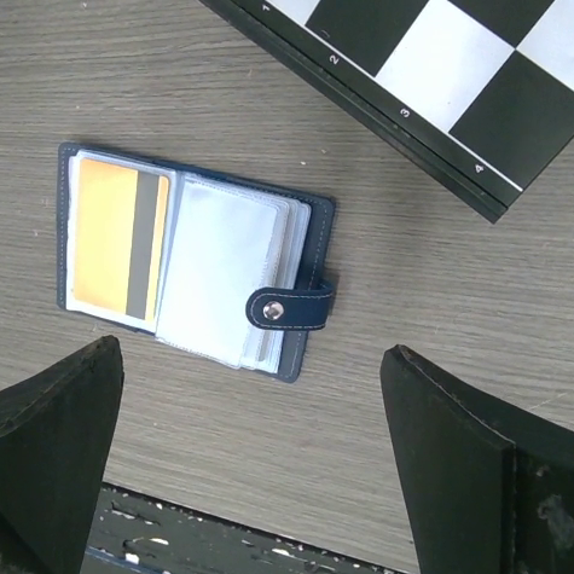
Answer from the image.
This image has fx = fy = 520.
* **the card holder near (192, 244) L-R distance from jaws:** Left: 34 millimetres.
